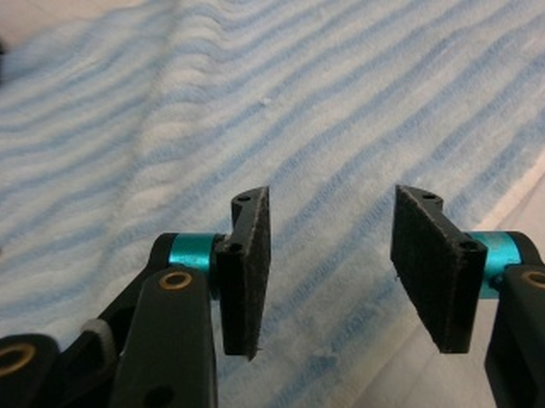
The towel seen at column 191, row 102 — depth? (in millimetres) 173 mm.
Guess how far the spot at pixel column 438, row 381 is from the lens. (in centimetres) 9.9 cm.
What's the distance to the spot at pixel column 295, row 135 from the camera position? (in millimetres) 155 mm.
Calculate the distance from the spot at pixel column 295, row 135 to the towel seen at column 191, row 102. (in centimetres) 5.3 cm.
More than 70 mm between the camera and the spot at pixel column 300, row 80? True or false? True.
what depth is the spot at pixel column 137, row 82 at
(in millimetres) 187 mm.
